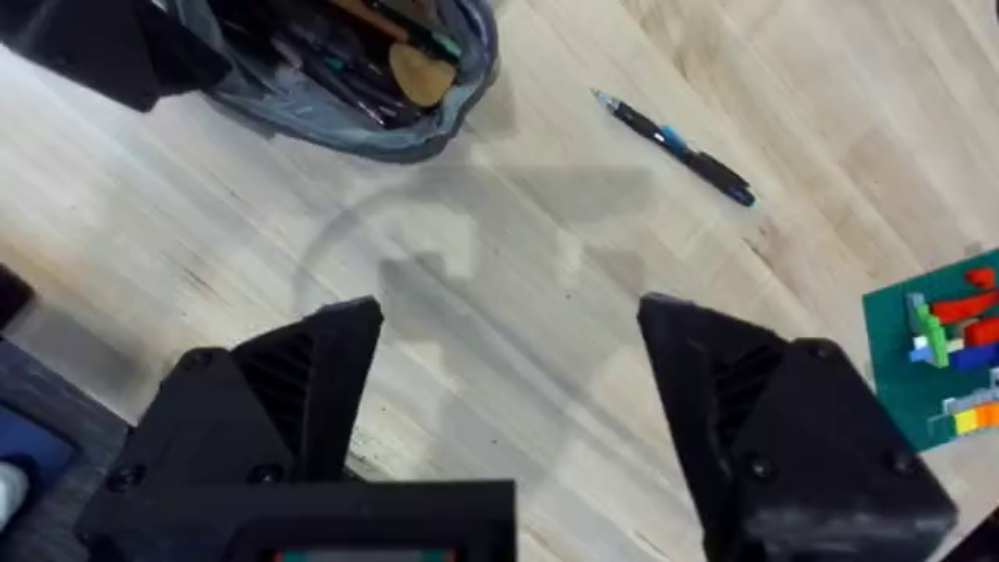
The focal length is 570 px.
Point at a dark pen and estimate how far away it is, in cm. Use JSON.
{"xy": [675, 144], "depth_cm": 40.8}
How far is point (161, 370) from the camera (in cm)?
40.0
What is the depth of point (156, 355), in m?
0.397
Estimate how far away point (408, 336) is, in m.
0.419
